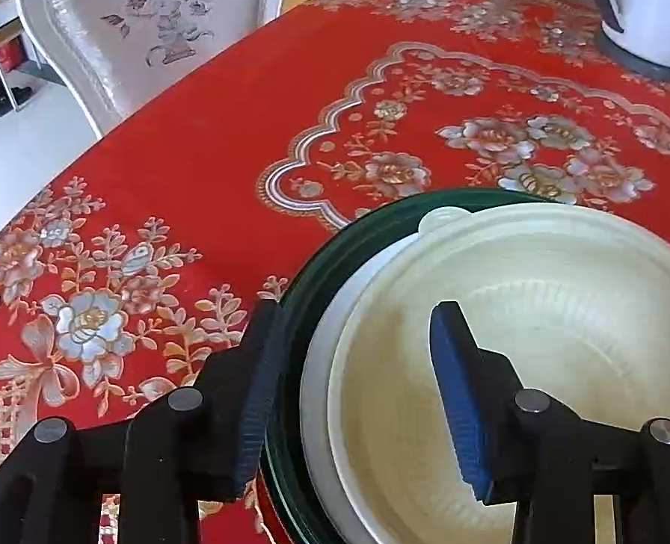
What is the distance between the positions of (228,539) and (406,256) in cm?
14.7

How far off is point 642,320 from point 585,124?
0.869 ft

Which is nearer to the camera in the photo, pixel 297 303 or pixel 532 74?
pixel 297 303

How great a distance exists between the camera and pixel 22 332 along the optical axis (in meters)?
0.243

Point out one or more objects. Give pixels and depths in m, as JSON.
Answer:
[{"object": "white plate", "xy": [320, 389], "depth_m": 0.137}, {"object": "glossy dark-green plate", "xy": [312, 270], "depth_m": 0.159}, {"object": "ribbed cream bowl", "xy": [541, 359], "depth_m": 0.159}]

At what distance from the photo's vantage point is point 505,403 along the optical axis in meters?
0.083

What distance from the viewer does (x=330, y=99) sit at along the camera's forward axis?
0.377 metres

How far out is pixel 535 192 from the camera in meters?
0.295

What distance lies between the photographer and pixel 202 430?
0.079m

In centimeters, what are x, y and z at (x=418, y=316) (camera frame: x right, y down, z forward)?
(2.8, 1.6, 15.6)

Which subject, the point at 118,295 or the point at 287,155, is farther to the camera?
the point at 287,155

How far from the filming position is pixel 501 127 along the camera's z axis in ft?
1.117

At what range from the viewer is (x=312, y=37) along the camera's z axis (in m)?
0.457

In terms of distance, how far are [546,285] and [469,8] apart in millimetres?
496

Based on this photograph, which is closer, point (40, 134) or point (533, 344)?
point (533, 344)

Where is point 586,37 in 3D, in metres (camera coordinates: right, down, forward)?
(0.315, -0.282, 0.458)

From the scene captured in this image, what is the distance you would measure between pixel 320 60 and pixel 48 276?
12.54 inches

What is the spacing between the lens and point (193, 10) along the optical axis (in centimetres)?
66.5
